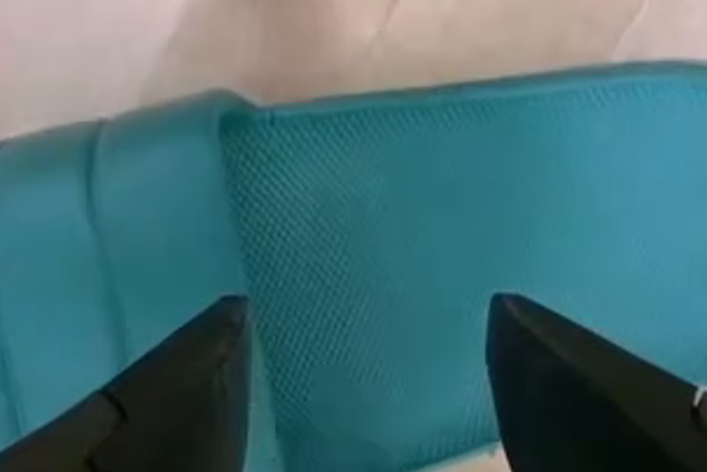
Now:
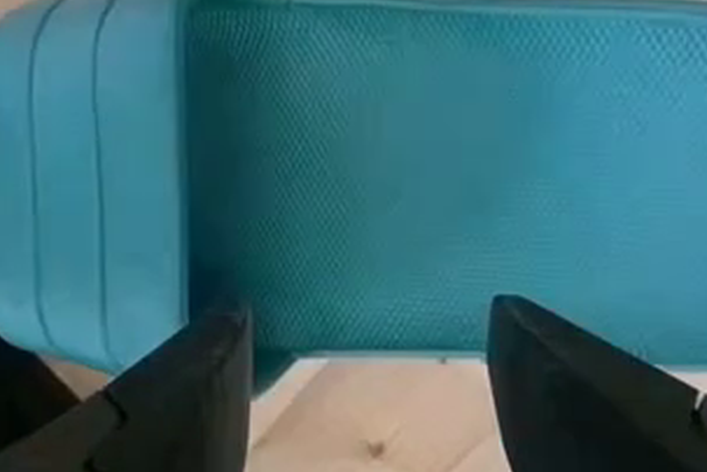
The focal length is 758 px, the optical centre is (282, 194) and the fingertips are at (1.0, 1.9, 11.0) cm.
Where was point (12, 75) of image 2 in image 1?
out of view
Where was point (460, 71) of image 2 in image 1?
[460, 159]
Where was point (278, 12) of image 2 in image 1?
[265, 129]
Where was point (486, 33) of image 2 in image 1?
[475, 119]
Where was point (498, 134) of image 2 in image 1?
[505, 213]
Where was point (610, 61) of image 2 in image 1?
[578, 130]
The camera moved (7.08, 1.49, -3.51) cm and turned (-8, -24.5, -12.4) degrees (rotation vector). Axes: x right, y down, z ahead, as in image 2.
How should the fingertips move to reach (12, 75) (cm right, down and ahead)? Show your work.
In image 1: out of view, so can't triangulate
Estimated depth ≈ 19.5 cm
Right of the camera = (x - centre x) × depth / focal length = (12 - 282) × 19.5 / 758 = -6.9 cm
Down from the camera = (y - centre y) × depth / focal length = (75 - 194) × 19.5 / 758 = -3.1 cm
Offset = (right, down, depth) - fingertips = (-6.9, -3.1, 19.5) - (1.0, 1.9, 11.0) = (-7.9, -5.0, 8.5) cm
If I closed now, would that point be between the fingertips? no
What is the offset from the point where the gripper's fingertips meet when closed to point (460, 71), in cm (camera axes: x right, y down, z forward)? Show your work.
In image 1: (460, 159)
Lens distortion: small
Without the rotation = (460, 159) rotated by (8, 24.5, 12.4) degrees = (890, 120)
Shift in x = 890 - 460 = 430 px
Pixels from centre = 890 - 282 = 608 px
Depth = (focal length × move right - pixels from centre × move ahead) / shift = (758 × 7.08 - 608 × (-3.51)) / 430 = (5366.64 - (-2134.08)) / 430 = 7500.72 / 430 = 17.4 cm
Right of the camera = (x - centre x) × depth / focal length = (460 - 282) × 17.4 / 758 = 4.1 cm
Down from the camera = (y - centre y) × depth / focal length = (71 - 194) × 17.4 / 758 = -2.8 cm
Offset = (right, down, depth) - fingertips = (4.1, -2.8, 17.4) - (1.0, 1.9, 11.0) = (3.1, -4.7, 6.4) cm
If I closed now, would that point be between the fingertips? no
